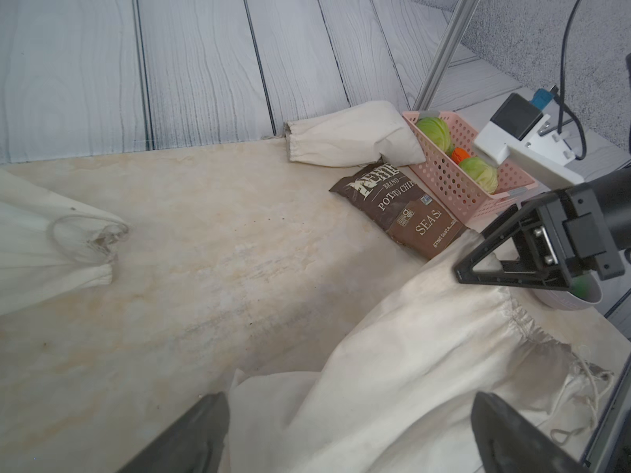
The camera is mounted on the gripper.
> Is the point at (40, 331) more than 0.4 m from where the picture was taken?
no
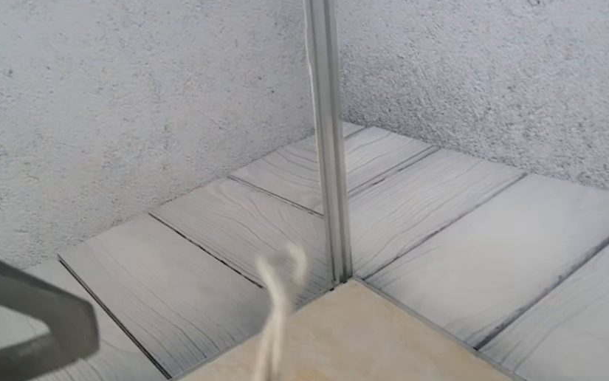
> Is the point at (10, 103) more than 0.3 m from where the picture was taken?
yes
